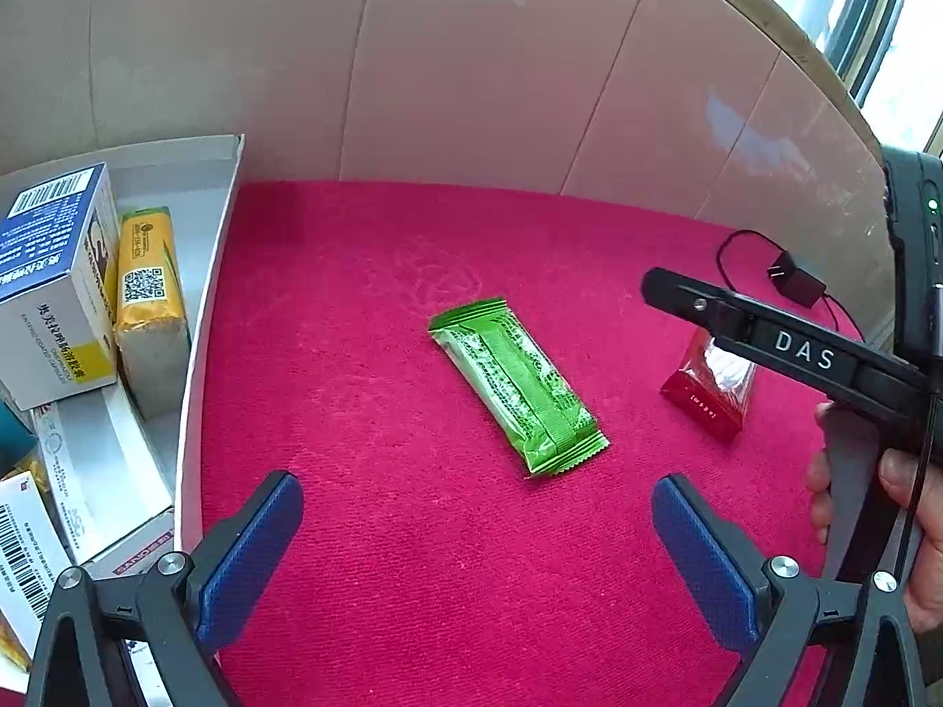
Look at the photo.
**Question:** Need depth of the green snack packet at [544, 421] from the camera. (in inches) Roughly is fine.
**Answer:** Approximately 7 inches.

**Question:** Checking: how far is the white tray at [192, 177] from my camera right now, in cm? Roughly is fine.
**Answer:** It's 22 centimeters away.

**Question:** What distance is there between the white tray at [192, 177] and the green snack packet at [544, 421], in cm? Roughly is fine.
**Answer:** That's roughly 28 centimeters.

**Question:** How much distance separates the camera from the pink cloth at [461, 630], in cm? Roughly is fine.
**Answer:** Looks like 13 centimeters.

